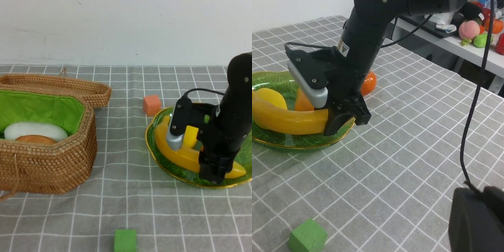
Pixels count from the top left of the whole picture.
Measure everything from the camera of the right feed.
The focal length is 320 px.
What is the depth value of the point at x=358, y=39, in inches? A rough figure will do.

17in

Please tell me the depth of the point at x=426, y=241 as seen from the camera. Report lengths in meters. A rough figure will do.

0.50m

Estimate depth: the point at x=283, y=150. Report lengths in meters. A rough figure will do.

0.56m

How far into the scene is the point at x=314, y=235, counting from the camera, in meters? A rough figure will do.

0.42m

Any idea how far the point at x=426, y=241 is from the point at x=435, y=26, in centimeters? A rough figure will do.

102cm

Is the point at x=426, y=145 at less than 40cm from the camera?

no

